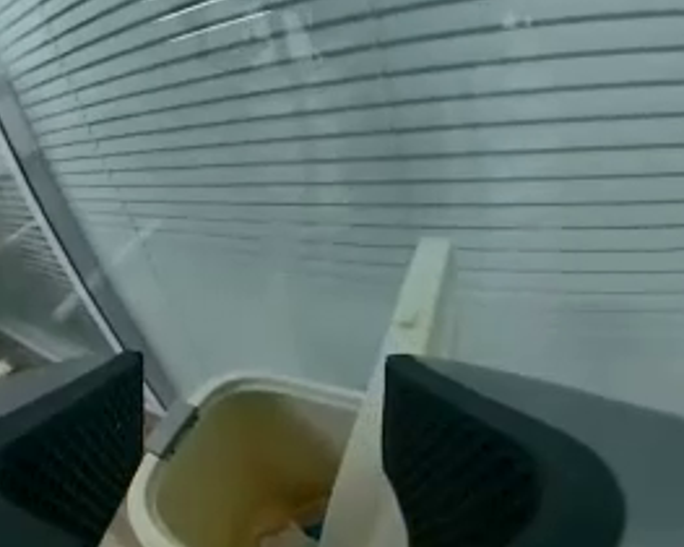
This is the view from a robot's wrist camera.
camera depth of the spot at pixel column 76, row 162: 438 mm.
the spot at pixel column 357, row 204 / the bin located at column 222, row 488 distance: 373 mm.
the spot at pixel column 201, row 272 z distance from camera: 497 mm.
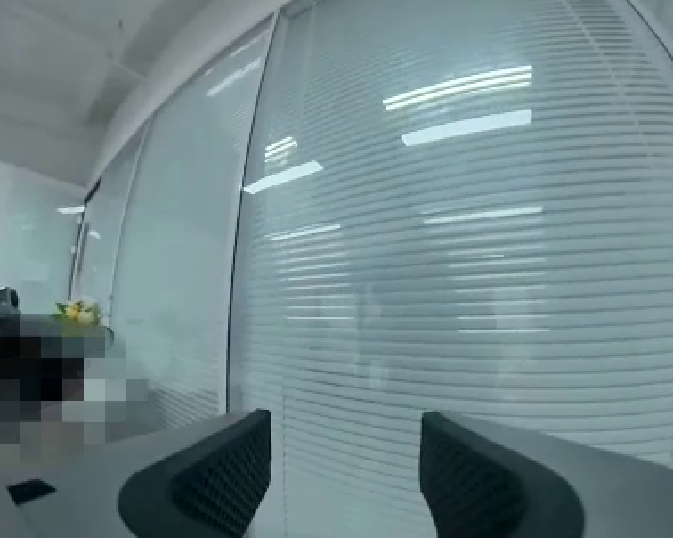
camera depth of the spot at pixel column 486, row 129: 387 mm.
the spot at pixel column 250, row 161 / the spot at pixel column 581, row 248 distance: 739 mm.
the spot at pixel column 445, row 248 z distance from camera: 400 mm.
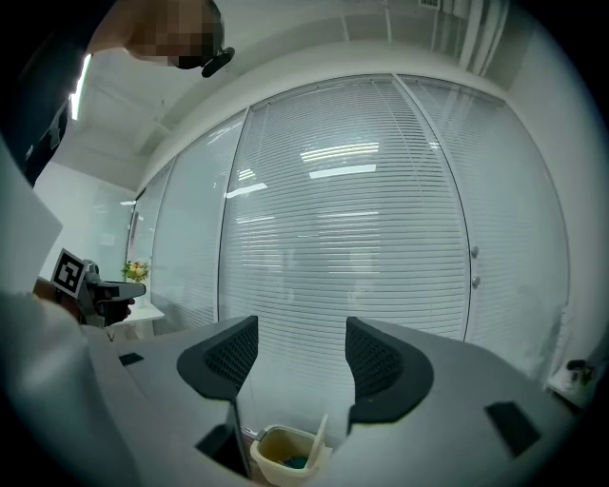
camera depth of the spot at pixel column 281, row 122: 637 mm.
the spot at pixel column 434, row 209 / the spot at pixel column 221, row 259 distance: 888 mm.
the spot at pixel column 221, row 259 z distance from camera: 625 mm.
